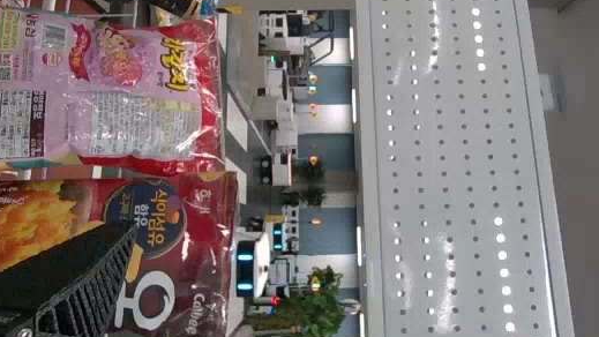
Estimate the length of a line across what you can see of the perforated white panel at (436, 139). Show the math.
Actual span ≈ 19.2 cm
Edge pixels: (359, 144), (546, 134)
Apparent span = √((546 − 359)² + (144 − 134)²) = 187 px
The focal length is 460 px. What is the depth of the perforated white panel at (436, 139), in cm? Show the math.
Depth = focal length × actual span / apparent span = 460 × 19.2 / 187 = 47.2 cm
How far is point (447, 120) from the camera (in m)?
0.47
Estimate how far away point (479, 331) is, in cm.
41.7
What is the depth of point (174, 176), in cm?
43.3
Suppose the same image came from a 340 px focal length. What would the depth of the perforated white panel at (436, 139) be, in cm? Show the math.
Depth = focal length × actual span / apparent span = 340 × 19.2 / 187 = 34.9 cm
